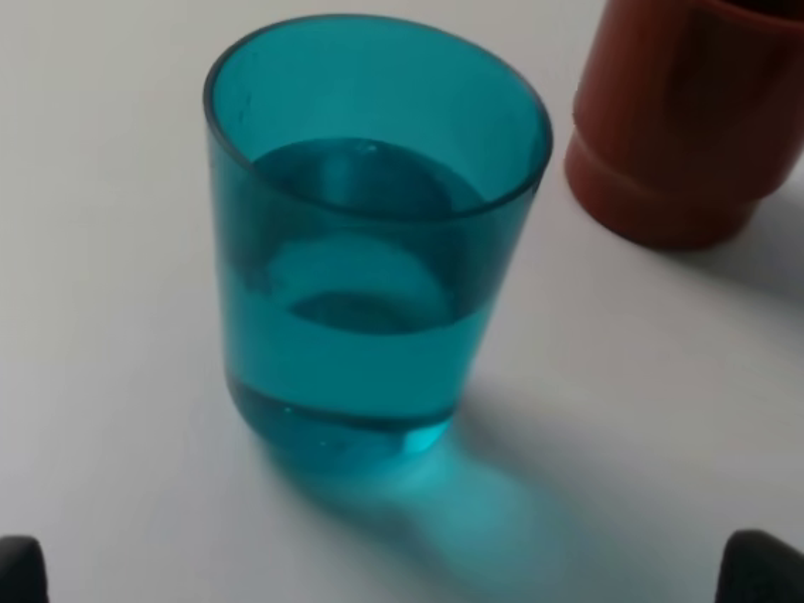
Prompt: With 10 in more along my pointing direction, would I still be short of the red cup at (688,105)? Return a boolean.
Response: False

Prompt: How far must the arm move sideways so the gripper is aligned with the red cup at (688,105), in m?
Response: From here, 0.104 m right.

